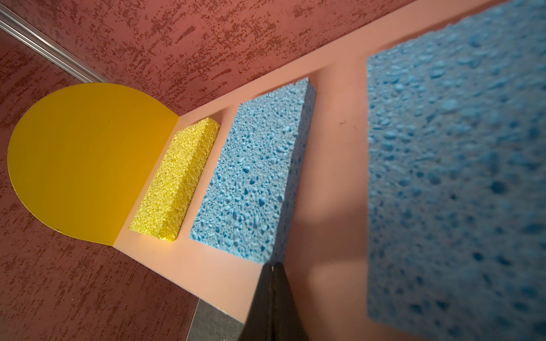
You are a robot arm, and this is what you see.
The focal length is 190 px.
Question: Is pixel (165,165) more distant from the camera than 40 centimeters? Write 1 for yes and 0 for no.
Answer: 0

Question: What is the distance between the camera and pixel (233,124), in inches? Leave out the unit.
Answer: 6.9

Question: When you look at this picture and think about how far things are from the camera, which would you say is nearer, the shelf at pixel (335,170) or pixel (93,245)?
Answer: shelf at pixel (335,170)

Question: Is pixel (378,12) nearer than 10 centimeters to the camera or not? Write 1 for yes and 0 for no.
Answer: 0

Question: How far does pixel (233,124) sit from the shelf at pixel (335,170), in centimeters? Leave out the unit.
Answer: 10.4

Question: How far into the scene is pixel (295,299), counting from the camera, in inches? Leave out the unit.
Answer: 3.6

